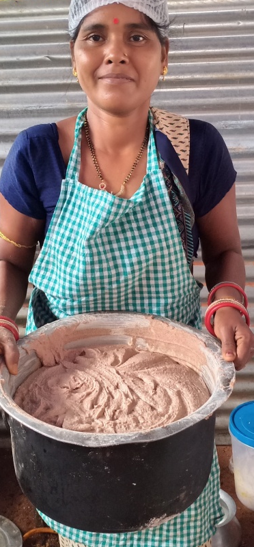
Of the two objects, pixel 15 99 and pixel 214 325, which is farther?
pixel 15 99

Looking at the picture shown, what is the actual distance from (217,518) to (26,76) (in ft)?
8.60

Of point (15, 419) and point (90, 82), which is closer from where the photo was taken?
point (15, 419)

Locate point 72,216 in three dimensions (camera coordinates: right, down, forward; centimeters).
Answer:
(-17, -18, 159)

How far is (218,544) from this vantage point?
8.91ft

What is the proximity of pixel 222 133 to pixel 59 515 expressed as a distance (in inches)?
99.8

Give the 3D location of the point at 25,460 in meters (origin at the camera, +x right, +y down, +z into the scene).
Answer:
(-0.24, 0.44, 1.21)

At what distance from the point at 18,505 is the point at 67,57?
2823mm

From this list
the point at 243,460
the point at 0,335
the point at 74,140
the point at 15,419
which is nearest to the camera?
the point at 15,419

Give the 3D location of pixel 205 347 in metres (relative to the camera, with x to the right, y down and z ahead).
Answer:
(0.22, 0.21, 1.41)

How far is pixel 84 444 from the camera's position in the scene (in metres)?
1.03

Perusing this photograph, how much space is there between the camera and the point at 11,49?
9.88ft

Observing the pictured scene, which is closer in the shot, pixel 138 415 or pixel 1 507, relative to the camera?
pixel 138 415

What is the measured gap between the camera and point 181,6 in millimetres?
2896

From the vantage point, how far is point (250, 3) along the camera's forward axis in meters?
2.85

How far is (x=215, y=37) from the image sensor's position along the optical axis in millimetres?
2940

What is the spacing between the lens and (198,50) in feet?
9.80

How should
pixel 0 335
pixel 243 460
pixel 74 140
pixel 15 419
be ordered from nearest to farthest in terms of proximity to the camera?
pixel 15 419 < pixel 0 335 < pixel 74 140 < pixel 243 460

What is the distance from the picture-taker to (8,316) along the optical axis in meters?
1.59

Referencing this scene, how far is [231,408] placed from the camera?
365 cm

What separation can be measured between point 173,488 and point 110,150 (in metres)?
1.04

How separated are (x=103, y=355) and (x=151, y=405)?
290 millimetres

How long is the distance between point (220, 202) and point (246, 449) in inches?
65.1
